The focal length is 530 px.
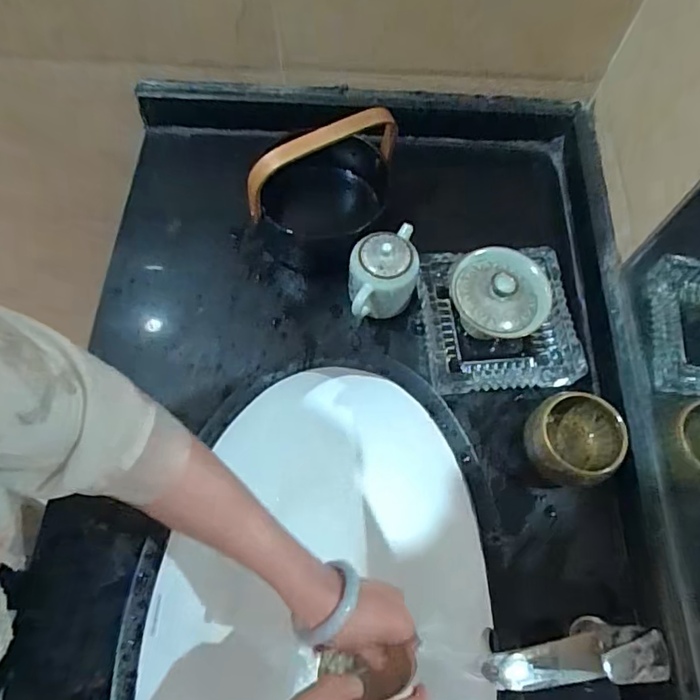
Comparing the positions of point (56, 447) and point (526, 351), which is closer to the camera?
point (56, 447)

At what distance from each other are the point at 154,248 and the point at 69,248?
343 millimetres

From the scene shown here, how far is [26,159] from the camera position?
753 millimetres

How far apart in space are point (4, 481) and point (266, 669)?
36.1 centimetres

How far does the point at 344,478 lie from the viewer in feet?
2.077

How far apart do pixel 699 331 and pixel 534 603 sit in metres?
0.337

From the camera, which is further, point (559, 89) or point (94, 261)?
point (94, 261)

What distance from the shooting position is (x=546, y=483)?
1.660ft

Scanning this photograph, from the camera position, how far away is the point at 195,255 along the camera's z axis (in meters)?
0.632

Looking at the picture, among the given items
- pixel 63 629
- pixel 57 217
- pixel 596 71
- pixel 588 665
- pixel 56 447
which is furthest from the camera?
pixel 57 217

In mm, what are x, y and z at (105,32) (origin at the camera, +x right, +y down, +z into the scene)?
(-264, -344, 574)

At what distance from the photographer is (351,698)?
39.3cm

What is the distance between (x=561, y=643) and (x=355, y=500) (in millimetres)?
282

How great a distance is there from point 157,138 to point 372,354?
38.2 centimetres

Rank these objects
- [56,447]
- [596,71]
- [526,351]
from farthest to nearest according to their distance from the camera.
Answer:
[596,71] → [526,351] → [56,447]

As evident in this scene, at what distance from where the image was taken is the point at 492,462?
0.526 metres

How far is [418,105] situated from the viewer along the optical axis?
650mm

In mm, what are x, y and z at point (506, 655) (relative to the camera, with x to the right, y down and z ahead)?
(113, 221, 383)

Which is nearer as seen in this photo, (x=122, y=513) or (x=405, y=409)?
(x=122, y=513)

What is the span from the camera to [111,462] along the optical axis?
345mm

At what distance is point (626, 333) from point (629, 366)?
34 millimetres

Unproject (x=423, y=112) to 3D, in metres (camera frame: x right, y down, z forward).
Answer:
(0.091, -0.292, 0.653)

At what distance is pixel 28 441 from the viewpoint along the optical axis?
0.987 ft
